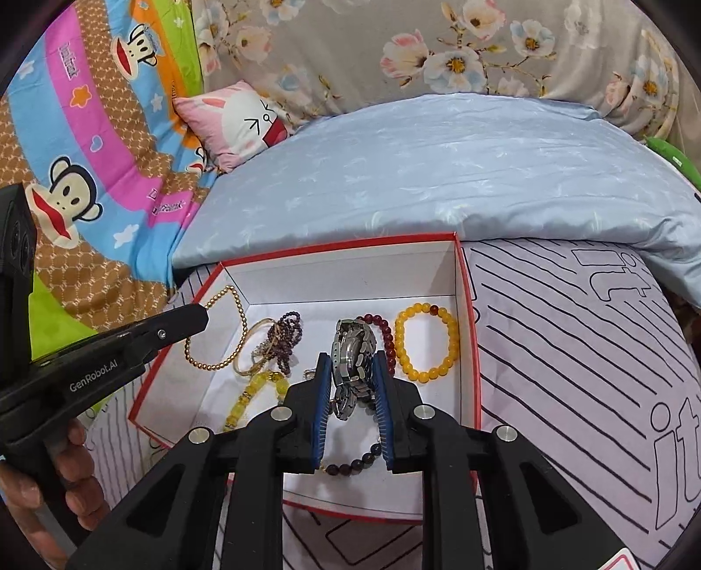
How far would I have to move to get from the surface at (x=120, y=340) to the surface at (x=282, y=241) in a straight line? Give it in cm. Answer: About 25.4cm
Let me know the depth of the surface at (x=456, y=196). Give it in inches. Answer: About 11.1in
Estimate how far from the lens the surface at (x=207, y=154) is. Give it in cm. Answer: About 71.8cm
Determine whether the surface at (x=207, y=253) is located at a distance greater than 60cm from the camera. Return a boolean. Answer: False
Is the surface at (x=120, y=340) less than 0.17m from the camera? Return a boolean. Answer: True
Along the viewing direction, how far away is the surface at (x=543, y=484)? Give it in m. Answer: About 0.042m
